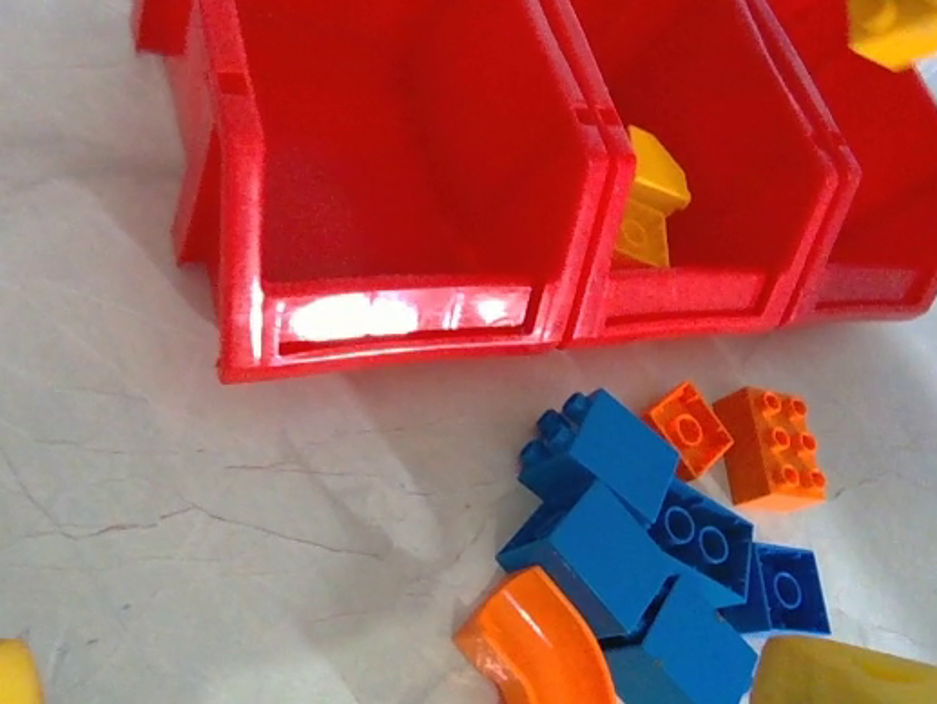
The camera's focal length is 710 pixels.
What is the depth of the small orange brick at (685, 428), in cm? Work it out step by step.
True size ≈ 3.3 cm
Endpoints: (663, 398), (713, 465)
Size in the image = sqrt((713 - 663)^2 + (465 - 398)^2) = 84 px
Distance from the camera = focal length * true size / size in the image = 710 * 3.3 / 84 = 27.9 cm
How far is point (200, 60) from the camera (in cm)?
19.1
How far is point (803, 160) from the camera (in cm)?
27.7
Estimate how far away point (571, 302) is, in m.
0.240
